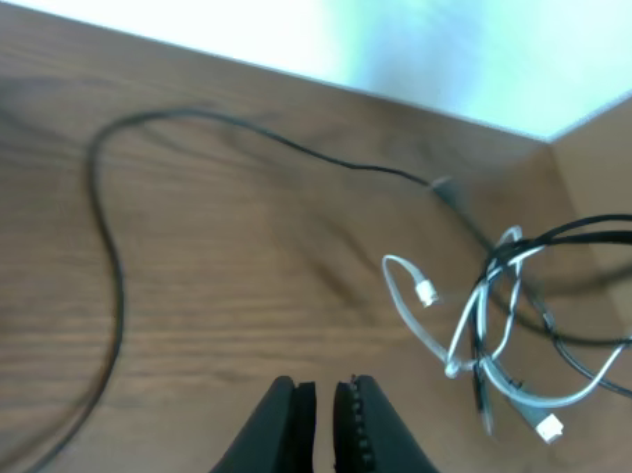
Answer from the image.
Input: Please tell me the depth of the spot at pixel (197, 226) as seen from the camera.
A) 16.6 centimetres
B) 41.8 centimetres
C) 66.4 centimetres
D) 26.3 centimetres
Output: B
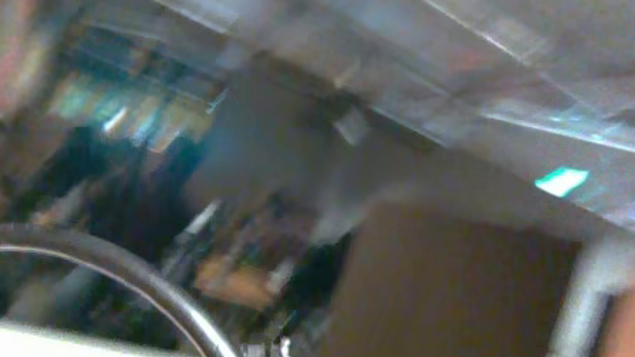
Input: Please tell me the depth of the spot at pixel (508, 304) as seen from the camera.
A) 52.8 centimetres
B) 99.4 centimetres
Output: B
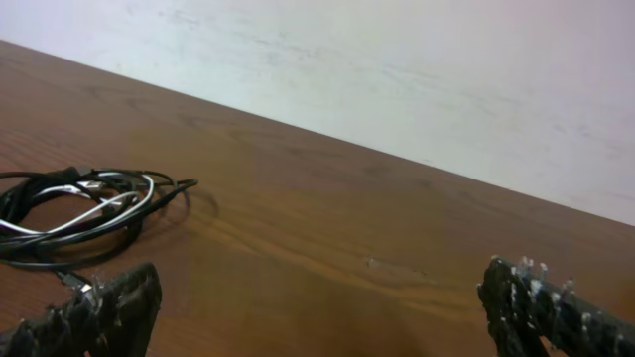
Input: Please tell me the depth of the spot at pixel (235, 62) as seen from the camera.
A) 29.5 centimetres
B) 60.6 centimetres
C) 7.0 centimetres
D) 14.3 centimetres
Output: B
